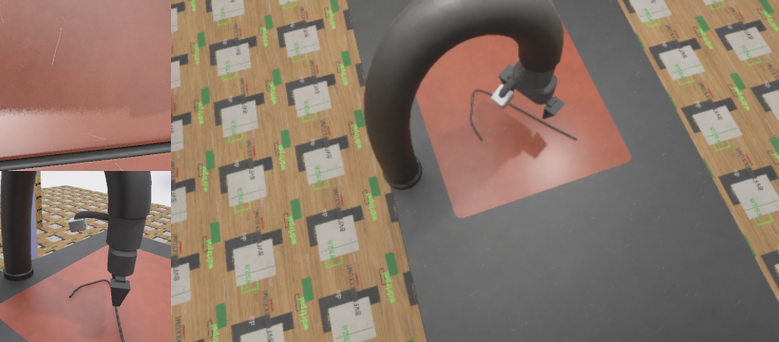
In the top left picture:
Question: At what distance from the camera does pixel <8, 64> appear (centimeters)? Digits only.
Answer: 21.0

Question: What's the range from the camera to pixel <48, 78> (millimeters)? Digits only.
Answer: 215

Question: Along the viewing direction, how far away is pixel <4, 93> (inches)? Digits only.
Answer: 8.4

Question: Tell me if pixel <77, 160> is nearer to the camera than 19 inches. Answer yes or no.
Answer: Yes.

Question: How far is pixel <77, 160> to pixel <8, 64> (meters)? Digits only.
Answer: 0.060

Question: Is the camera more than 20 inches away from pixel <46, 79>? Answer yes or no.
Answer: No.

